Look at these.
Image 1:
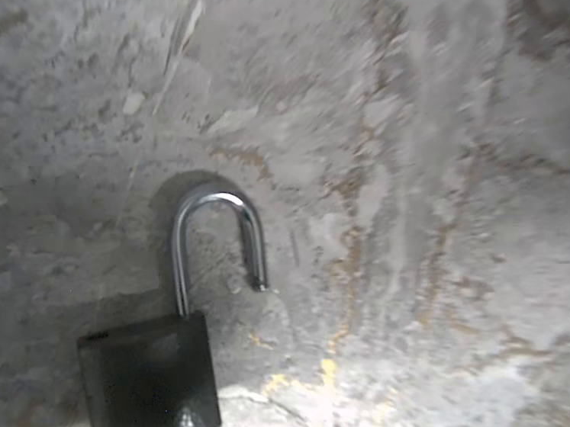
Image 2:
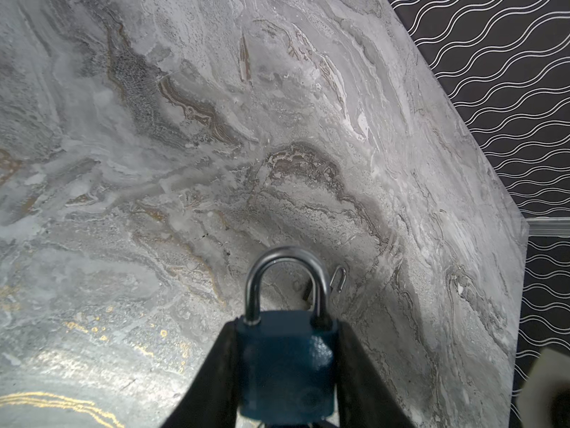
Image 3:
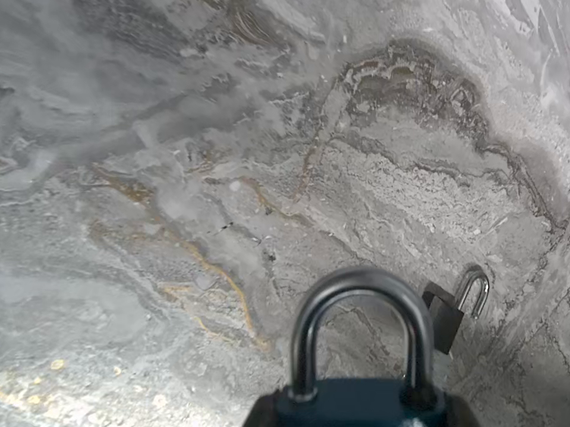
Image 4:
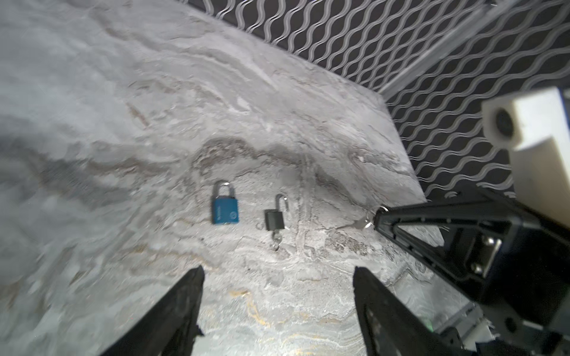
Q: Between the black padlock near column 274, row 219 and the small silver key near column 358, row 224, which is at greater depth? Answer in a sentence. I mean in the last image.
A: Of the black padlock near column 274, row 219 and the small silver key near column 358, row 224, the more remote from the camera is the small silver key.
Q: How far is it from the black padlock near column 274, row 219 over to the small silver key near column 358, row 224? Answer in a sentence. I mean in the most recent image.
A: The black padlock near column 274, row 219 and the small silver key near column 358, row 224 sit about 22.5 centimeters from each other.
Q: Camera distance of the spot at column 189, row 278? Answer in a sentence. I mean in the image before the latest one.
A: The camera's distance to the spot at column 189, row 278 comes out to 20.8 centimeters.
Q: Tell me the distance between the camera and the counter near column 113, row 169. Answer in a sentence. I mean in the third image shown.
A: The counter near column 113, row 169 has a depth from the camera of 19.6 centimeters.
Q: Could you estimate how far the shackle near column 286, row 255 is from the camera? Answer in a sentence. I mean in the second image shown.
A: The camera is separated from the shackle near column 286, row 255 by 8.6 centimeters.
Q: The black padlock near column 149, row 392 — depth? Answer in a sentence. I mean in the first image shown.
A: The black padlock near column 149, row 392 lies at roughly 11.9 centimeters from the camera.
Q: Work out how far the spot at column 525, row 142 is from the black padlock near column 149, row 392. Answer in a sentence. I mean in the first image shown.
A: The segment joining the spot at column 525, row 142 and the black padlock near column 149, row 392 has a length of 13.1 centimeters.
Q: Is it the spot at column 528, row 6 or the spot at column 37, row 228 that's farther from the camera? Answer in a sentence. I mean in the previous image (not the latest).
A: Seen from the camera, of the spot at column 528, row 6 and the spot at column 37, row 228 the further one is the spot at column 528, row 6.
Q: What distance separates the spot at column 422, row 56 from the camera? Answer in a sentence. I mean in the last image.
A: Looking through the camera, the spot at column 422, row 56 is about 73.9 centimeters away.
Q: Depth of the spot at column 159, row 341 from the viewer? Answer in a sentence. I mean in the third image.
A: The spot at column 159, row 341 appears at a camera distance of 20.7 centimeters.
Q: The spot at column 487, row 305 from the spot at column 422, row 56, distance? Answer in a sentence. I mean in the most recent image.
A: Measured in 3D, the distance from the spot at column 487, row 305 to the spot at column 422, row 56 is 86.0 centimeters.
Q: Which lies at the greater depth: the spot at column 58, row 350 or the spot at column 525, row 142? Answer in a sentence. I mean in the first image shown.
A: In terms of distance to the camera, between the spot at column 58, row 350 and the spot at column 525, row 142 the larger belongs to the spot at column 525, row 142.
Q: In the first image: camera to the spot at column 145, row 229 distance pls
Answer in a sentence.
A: The distance between the lens and the spot at column 145, row 229 is 13.0 centimeters.
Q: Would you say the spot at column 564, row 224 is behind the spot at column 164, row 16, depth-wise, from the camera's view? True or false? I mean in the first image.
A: True
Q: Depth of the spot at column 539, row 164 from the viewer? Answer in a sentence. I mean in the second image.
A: The spot at column 539, row 164 has a depth from the camera of 55.0 centimeters.
